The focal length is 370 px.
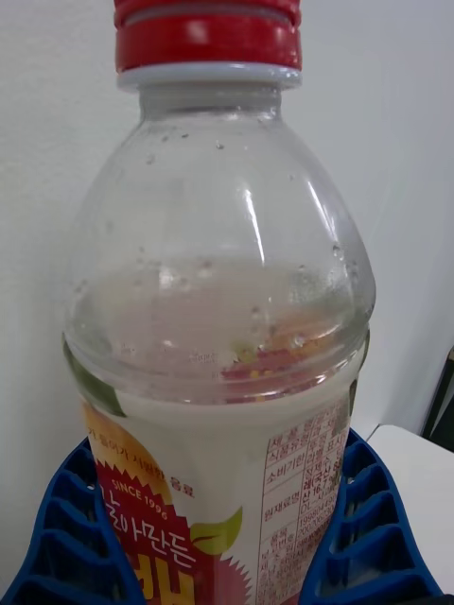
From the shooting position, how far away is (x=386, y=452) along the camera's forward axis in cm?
65.7

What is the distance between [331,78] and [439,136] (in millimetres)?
278

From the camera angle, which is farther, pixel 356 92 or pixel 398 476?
pixel 398 476

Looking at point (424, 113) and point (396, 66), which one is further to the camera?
point (424, 113)

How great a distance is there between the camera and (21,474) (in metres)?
0.15

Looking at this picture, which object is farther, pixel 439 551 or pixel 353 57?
pixel 439 551

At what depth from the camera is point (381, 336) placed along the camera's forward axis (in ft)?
1.69

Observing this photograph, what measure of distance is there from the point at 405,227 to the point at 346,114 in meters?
0.23

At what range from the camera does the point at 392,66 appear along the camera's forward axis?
0.948 feet

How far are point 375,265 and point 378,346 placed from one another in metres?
0.16

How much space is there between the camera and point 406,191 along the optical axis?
1.330 feet

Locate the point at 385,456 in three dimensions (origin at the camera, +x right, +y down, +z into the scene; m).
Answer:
(0.280, 0.266, 0.647)

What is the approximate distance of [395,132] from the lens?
335 mm

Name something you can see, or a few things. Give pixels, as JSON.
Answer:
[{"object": "red cap", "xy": [207, 38]}]

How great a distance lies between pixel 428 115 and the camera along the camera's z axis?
0.39 m

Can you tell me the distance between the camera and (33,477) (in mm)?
159

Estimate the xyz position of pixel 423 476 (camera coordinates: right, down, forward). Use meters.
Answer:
(0.329, 0.287, 0.613)

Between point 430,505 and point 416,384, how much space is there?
0.36 meters
